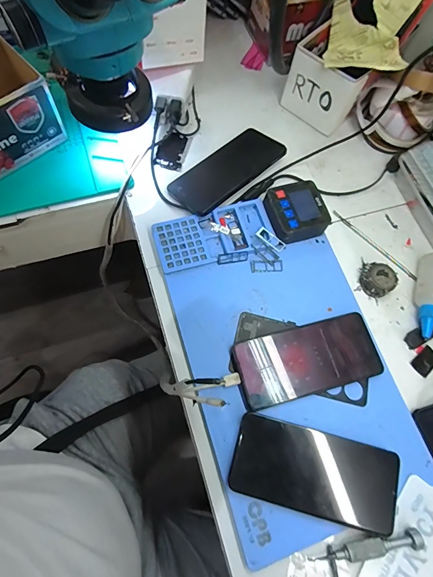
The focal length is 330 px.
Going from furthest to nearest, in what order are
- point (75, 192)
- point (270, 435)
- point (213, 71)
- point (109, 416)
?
1. point (213, 71)
2. point (109, 416)
3. point (75, 192)
4. point (270, 435)

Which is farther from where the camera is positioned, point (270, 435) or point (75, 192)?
point (75, 192)

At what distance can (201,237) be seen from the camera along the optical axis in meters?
0.425

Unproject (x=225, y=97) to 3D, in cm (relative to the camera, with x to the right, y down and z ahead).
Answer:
(1.5, -30.6, 53.5)

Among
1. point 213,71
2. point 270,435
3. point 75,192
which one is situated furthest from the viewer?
point 213,71

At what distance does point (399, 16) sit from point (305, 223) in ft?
0.969

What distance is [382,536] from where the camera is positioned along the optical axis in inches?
12.88

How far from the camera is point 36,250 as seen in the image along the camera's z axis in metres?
0.504

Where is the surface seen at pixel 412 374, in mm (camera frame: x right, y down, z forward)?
(236, 103, 402)

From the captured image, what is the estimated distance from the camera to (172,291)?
1.311ft

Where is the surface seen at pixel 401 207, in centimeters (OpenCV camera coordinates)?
(26.9, -11.9, 48.8)

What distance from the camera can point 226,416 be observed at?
361 mm

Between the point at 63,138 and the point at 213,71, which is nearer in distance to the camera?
the point at 63,138

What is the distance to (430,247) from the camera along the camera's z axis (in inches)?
18.44

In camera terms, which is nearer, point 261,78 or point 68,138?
point 68,138

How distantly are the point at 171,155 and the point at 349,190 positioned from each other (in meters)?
0.263

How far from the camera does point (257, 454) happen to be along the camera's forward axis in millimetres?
341

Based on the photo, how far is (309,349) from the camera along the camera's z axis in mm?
382

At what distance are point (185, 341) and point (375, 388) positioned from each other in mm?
223

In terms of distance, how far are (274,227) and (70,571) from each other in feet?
1.329

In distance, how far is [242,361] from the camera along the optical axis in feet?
1.221

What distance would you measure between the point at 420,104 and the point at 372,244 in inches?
8.55

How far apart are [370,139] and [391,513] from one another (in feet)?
1.641
